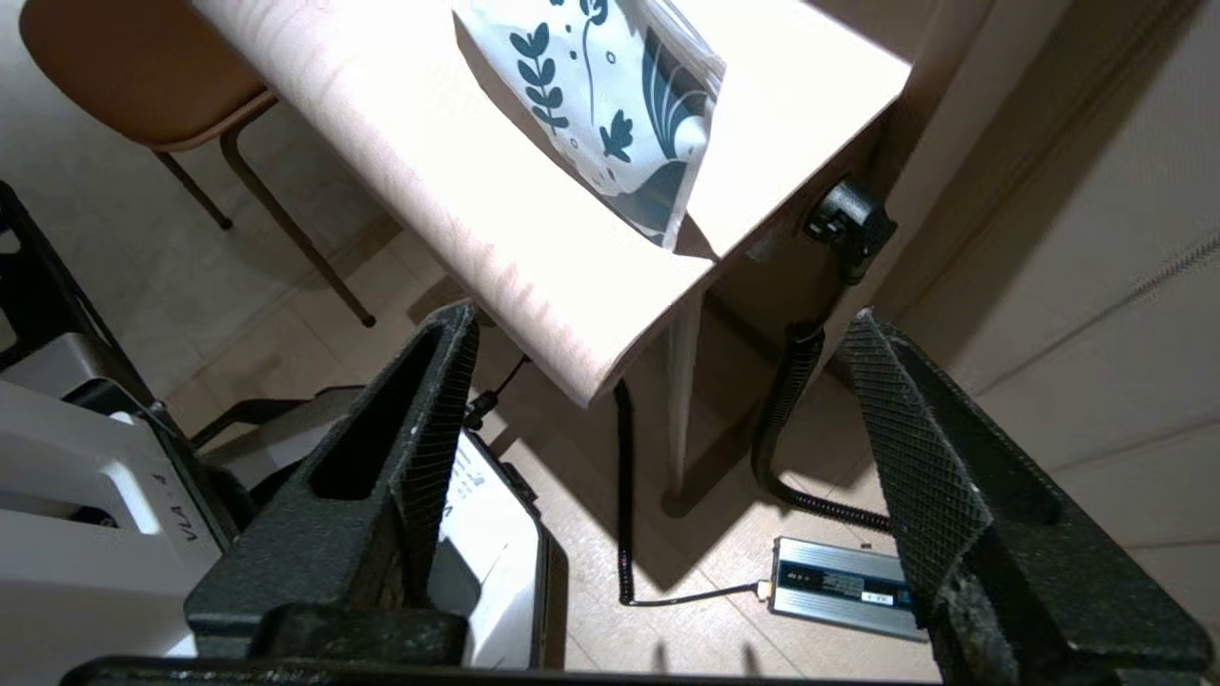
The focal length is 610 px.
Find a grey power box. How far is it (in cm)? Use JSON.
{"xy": [839, 586], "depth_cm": 90.7}
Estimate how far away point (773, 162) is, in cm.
27.3
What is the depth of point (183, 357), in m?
1.164
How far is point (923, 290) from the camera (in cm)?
68.7
